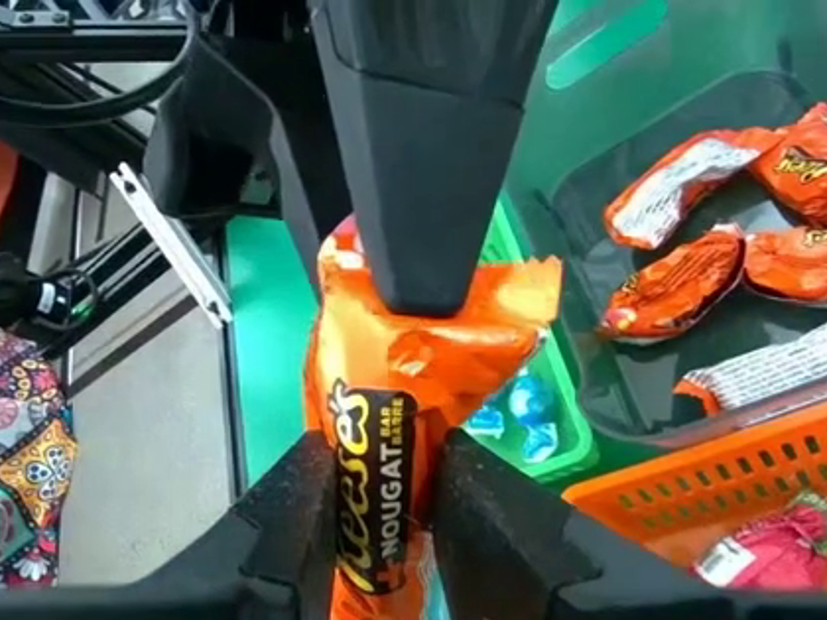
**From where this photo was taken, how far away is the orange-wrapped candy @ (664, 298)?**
Its depth is about 27.9cm.

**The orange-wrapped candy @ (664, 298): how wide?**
I'd estimate 3.0cm.

